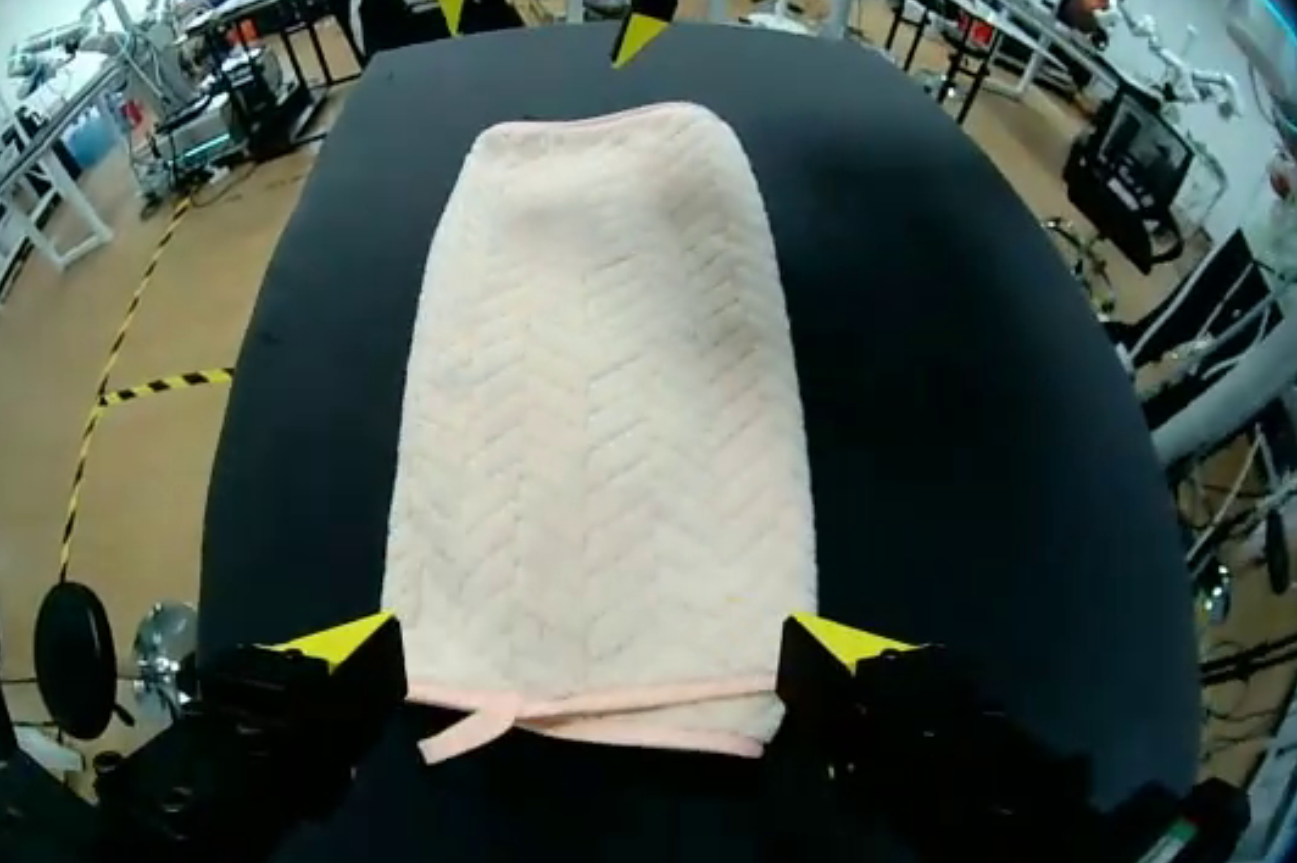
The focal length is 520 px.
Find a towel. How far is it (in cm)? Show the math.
Location: (603, 408)
Opposite edges: (402, 437), (804, 428)
Apparent size = sqrt((804 - 402)**2 + (437 - 428)**2) = 402 px
Real size ~ 17.8 cm
Distance from the camera = focal length * real size / apparent size = 520 * 17.8 / 402 = 23.0 cm
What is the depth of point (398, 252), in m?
0.303
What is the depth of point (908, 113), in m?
0.397
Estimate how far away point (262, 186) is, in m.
1.508
